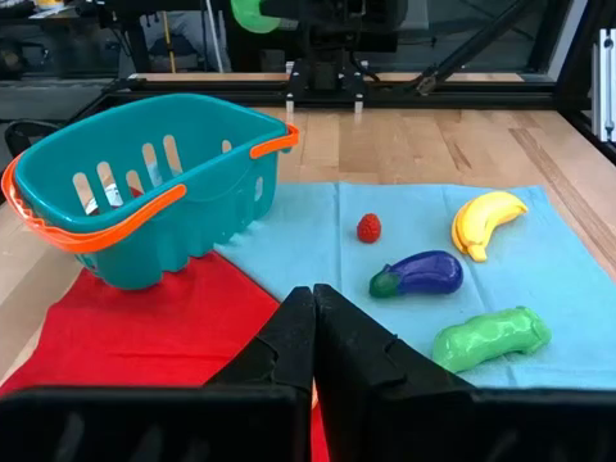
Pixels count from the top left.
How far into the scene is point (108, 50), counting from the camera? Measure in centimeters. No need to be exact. Approx. 325 centimeters.
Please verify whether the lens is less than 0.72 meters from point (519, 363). Yes.
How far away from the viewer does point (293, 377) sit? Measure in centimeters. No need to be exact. Approx. 6 centimeters.
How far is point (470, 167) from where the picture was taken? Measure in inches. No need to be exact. Approx. 20 inches.
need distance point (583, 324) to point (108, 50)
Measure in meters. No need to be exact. Approx. 3.78 meters.
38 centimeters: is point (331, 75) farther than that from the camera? Yes.
